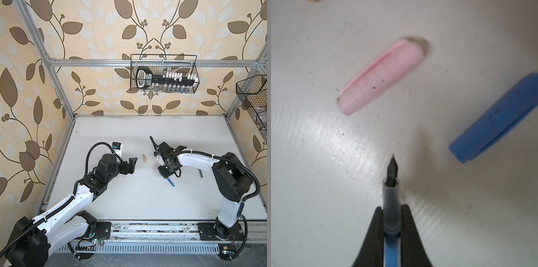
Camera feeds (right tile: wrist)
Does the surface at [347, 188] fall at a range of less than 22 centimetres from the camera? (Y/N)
Y
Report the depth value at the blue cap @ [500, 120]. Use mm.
88 millimetres
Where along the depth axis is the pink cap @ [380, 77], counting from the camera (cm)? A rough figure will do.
8 centimetres
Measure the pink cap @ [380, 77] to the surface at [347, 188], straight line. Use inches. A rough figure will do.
3 inches
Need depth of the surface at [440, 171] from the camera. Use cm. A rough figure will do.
11 centimetres
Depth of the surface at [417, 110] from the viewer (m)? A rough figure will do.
0.10 metres
